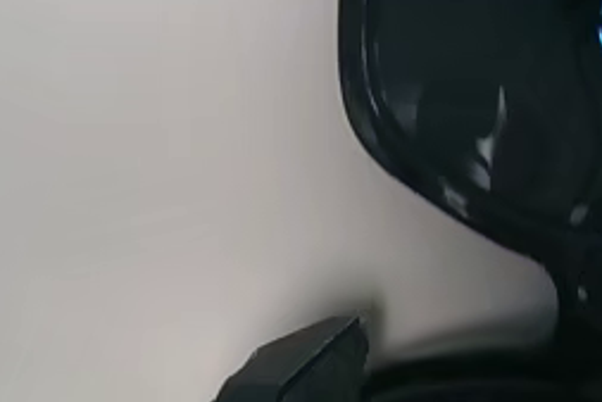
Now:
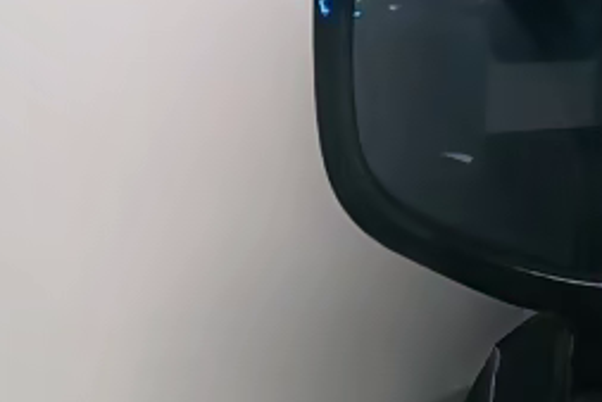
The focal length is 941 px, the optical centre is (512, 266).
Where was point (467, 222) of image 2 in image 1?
moved
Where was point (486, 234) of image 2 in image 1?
moved
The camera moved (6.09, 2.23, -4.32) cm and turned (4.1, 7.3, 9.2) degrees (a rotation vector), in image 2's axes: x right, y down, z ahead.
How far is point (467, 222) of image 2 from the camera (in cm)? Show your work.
In image 1: it moved, so can't triangulate
Depth by eye ≈ 11.9 cm
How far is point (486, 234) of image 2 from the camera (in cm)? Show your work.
In image 1: it moved, so can't triangulate
Depth by eye ≈ 11.9 cm
